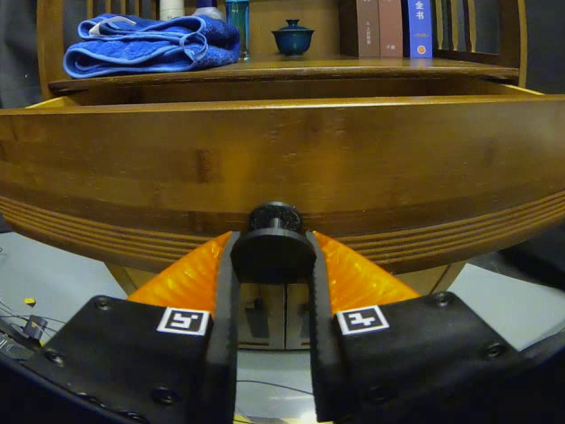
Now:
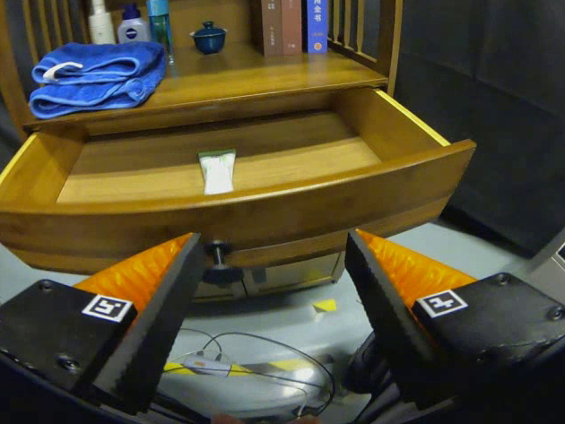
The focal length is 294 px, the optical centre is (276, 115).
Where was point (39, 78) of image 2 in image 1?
[83, 33]
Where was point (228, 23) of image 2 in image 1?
[315, 28]
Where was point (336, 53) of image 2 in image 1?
[443, 58]
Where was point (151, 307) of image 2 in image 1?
on the gripper
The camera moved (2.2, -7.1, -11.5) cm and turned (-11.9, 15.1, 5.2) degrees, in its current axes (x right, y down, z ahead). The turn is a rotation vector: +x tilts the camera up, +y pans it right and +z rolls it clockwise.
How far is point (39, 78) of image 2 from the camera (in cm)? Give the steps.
Match in image 1: (83, 33)
Lens distortion: too large to triangulate
Depth ~ 29.6 cm
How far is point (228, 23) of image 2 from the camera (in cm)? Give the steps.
Match in image 1: (315, 28)
Lens distortion: too large to triangulate
Depth ~ 61.8 cm
